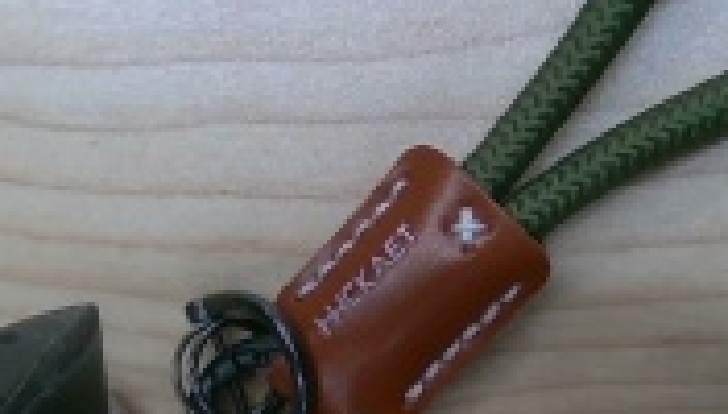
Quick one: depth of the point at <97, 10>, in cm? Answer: Roughly 14.0 centimeters from the viewpoint.
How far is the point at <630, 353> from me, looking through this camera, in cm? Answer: About 12.1 centimeters from the camera.
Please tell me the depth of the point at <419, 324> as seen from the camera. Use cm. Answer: It's about 11.5 centimeters away.
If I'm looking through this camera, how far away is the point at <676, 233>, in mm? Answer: About 121 millimeters.
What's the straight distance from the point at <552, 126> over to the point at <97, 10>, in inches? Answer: About 2.8 inches apart.
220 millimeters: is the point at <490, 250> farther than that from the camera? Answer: No
